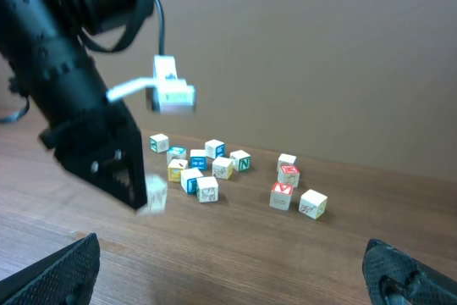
- Relative to my gripper, is the cream cube @ (312, 206) on the left or the right?
= right
- What is the distance between the camera and the cream cube @ (312, 206)? Measure in cm. Just the number.
= 41.5
